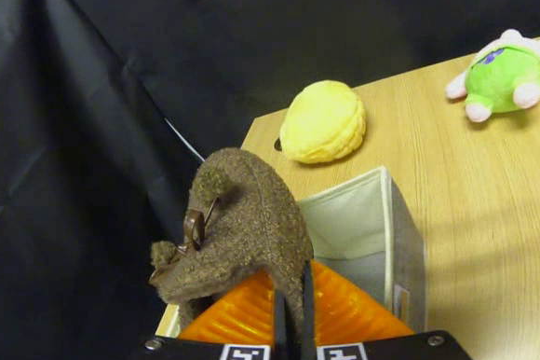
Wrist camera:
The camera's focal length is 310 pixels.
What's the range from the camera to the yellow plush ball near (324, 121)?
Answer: approximately 0.492m
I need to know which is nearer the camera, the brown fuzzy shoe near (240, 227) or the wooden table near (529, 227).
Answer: the brown fuzzy shoe
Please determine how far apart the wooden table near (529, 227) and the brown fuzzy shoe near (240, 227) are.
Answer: approximately 0.330m
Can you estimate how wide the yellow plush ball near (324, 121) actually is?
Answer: approximately 0.143m
